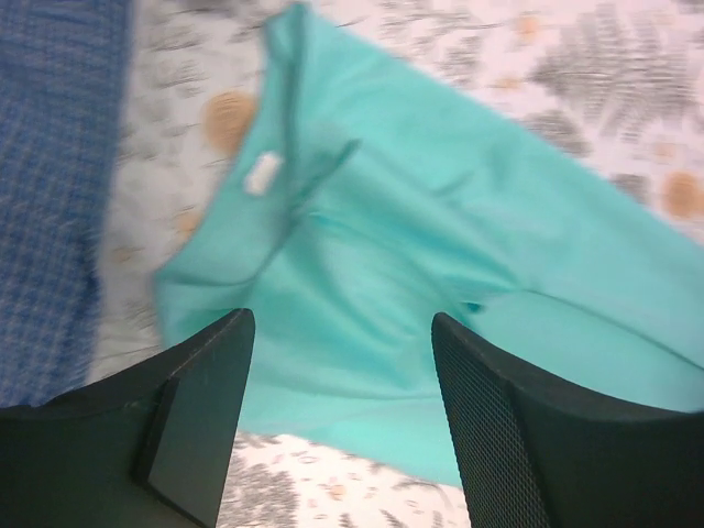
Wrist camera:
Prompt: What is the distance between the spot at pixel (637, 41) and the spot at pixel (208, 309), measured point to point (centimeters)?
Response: Just about 37.5 centimeters.

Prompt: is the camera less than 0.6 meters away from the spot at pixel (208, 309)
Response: yes

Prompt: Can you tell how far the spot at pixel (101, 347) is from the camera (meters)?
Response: The depth is 0.252 meters.

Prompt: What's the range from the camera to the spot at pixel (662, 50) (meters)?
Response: About 0.335 meters.

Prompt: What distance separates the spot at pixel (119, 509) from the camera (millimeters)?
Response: The spot at pixel (119, 509) sits about 68 millimeters away.

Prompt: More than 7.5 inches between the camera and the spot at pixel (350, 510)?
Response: yes

